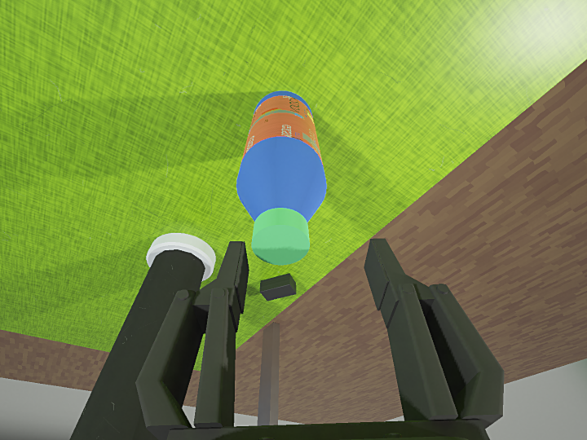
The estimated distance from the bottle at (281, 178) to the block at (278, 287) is 29 centimetres.
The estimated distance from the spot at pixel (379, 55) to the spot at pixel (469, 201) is 158 centimetres.
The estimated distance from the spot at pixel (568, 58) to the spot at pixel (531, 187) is 162 centimetres.
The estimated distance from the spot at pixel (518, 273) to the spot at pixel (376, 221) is 226 centimetres.
